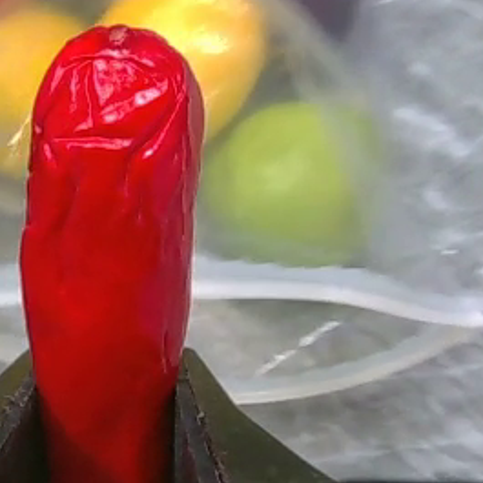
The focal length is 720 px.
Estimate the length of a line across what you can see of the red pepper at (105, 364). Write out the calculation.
Actual span ~ 2.4 cm
Opposite edges: (34, 363), (180, 366)
Span in the image = sqrt((180 - 34)**2 + (366 - 363)**2) = 146 px
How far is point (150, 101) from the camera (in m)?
0.096
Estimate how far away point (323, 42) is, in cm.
35.1
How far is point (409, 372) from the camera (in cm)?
29.9
